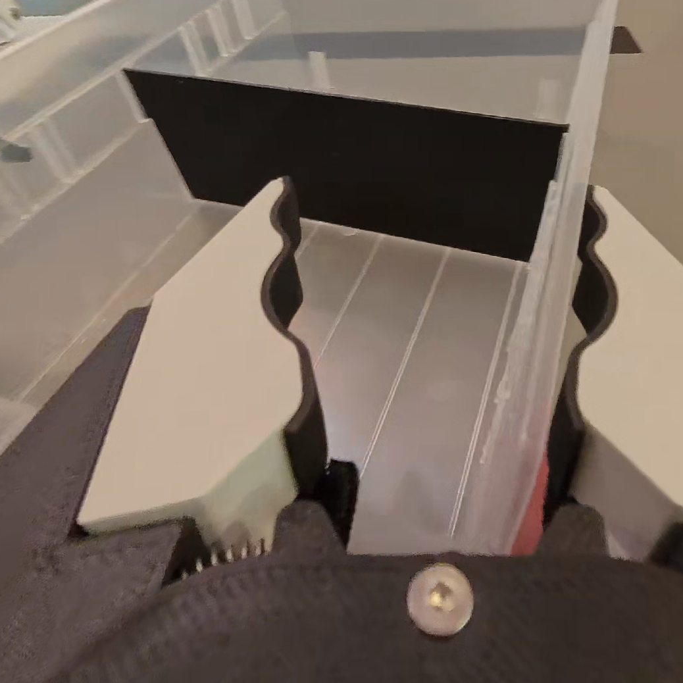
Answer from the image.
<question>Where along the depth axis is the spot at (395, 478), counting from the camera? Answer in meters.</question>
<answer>0.192</answer>
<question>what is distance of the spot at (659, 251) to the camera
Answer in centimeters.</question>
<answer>9.3</answer>
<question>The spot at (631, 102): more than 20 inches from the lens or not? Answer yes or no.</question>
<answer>No.</answer>
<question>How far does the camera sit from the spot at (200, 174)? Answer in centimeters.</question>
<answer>26.9</answer>
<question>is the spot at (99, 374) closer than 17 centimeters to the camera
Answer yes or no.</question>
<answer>Yes.</answer>
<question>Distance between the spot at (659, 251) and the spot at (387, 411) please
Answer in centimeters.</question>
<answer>12.7</answer>
